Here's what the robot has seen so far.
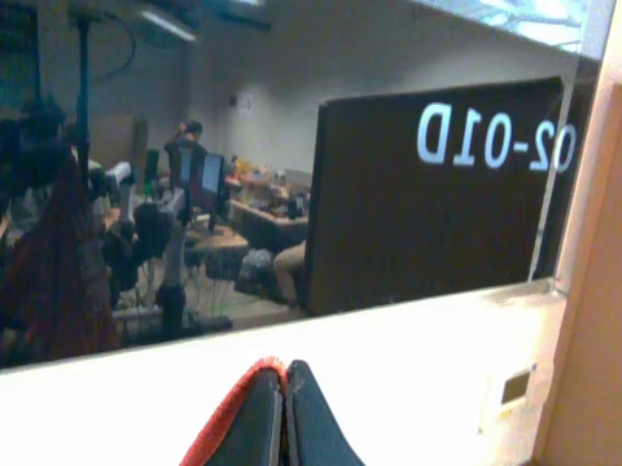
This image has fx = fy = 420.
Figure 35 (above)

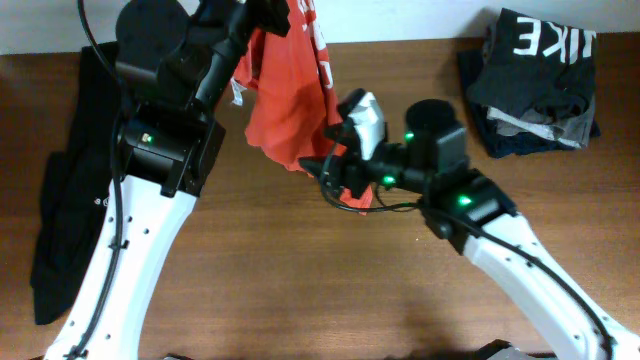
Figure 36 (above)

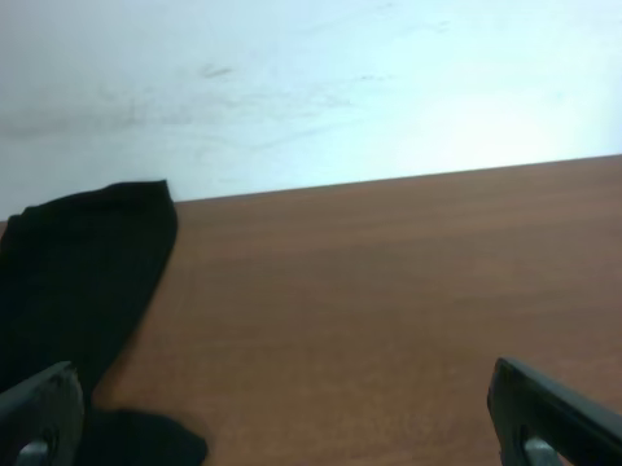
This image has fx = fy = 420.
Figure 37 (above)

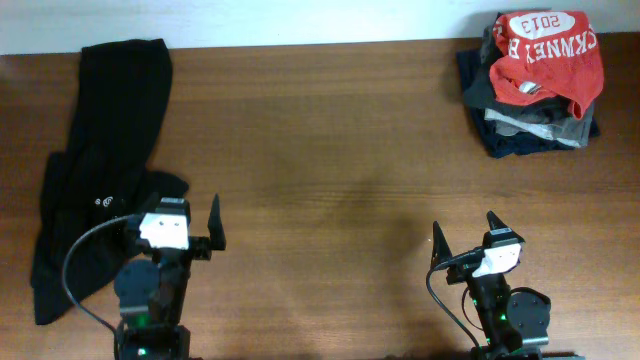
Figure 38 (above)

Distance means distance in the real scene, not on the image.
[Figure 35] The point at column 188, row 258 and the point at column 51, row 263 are 13.9 centimetres apart.
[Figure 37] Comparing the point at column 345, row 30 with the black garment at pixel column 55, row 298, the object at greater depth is the point at column 345, row 30.
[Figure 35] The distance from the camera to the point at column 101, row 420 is 40.6 centimetres.
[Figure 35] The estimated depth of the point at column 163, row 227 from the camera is 45.4 centimetres.
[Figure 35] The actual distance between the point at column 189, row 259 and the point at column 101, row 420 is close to 18.5 centimetres.
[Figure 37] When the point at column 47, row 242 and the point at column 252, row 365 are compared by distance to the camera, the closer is the point at column 252, row 365.
